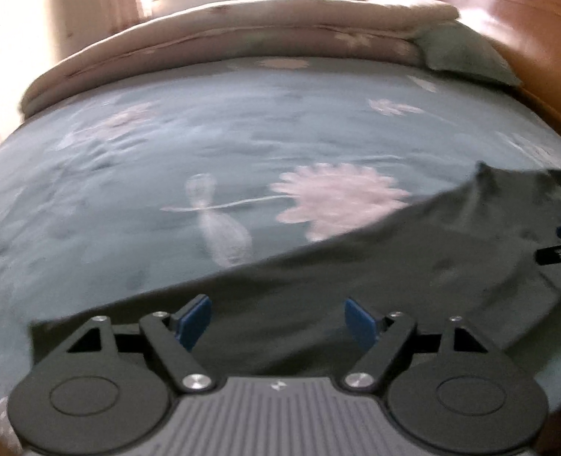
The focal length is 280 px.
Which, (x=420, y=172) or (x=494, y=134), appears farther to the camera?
(x=494, y=134)

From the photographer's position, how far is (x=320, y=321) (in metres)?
0.179

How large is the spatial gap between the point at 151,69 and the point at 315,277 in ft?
3.042

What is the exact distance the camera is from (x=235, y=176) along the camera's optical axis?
0.308 meters

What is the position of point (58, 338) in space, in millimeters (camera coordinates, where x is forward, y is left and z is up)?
(161, 185, -90)

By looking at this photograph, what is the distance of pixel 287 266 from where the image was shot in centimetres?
20.8

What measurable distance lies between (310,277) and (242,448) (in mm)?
165

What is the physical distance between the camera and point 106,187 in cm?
30.6

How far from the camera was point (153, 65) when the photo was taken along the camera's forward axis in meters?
0.752

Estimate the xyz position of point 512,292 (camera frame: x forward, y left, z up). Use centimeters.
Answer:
(17.8, -20.8, -5.6)

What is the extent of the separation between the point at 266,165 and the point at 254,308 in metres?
0.190

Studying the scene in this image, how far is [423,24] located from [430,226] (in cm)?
95.5

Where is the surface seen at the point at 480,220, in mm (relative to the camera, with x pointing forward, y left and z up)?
(240, -214, 9)

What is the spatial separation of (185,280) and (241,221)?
3.06 inches

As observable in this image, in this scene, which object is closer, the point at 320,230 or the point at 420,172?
the point at 320,230

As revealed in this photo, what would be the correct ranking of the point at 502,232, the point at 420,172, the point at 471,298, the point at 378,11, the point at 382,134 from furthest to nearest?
1. the point at 378,11
2. the point at 382,134
3. the point at 420,172
4. the point at 502,232
5. the point at 471,298

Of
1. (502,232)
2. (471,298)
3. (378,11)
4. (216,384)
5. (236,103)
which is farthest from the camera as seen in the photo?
(378,11)

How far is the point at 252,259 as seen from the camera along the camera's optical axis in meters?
0.227

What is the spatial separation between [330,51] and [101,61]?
2.698ft

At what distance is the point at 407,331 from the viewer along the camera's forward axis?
3.30 inches

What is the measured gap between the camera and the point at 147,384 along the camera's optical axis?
5.4 cm

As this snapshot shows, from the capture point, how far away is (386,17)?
0.700m
